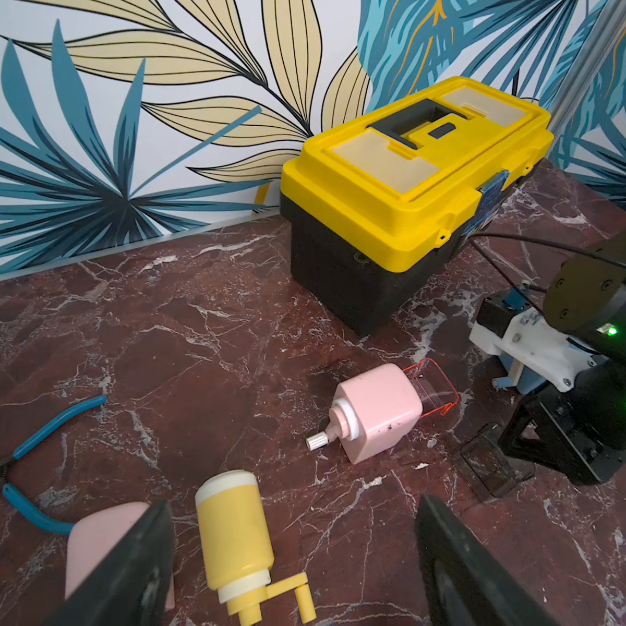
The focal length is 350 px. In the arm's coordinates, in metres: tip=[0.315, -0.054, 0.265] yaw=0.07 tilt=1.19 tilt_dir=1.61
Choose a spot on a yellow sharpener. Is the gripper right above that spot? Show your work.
Yellow sharpener: pixel (238, 555)
Going straight down, the gripper lands at: (272, 588)
Error right in the image ≈ -0.023 m
Error up in the image ≈ 0.015 m
Image right, in the arm's axes = (cos(yaw), sin(yaw)) = (cos(0.07), sin(0.07)) = (0.998, 0.070)
Image up, in the arm's axes = (-sin(yaw), cos(yaw)) = (-0.070, 0.998)
Move = error right × image right + error up × image up = -0.023 × (0.998, 0.070) + 0.015 × (-0.070, 0.998) = (-0.024, 0.013) m
New position = tip + move = (0.315, -0.054) + (-0.024, 0.013) = (0.291, -0.041) m
Length of the move = √((-0.024)² + 0.013²) = 0.027 m
Lined up (within 0.02 m)? 0.027 ≥ 0.02, so no
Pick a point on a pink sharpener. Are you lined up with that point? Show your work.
Pink sharpener: pixel (381, 402)
Going straight down, the gripper lands at: (272, 588)
Error right in the image ≈ 0.090 m
Error up in the image ≈ 0.123 m
Image right, in the arm's axes = (cos(yaw), sin(yaw)) = (cos(0.07), sin(0.07)) = (0.998, 0.070)
Image up, in the arm's axes = (-sin(yaw), cos(yaw)) = (-0.070, 0.998)
Move = error right × image right + error up × image up = 0.090 × (0.998, 0.070) + 0.123 × (-0.070, 0.998) = (0.081, 0.129) m
New position = tip + move = (0.315, -0.054) + (0.081, 0.129) = (0.396, 0.075) m
Length of the move = √(0.081² + 0.129²) = 0.152 m
Lined up (within 0.02 m)? 0.152 ≥ 0.02, so no
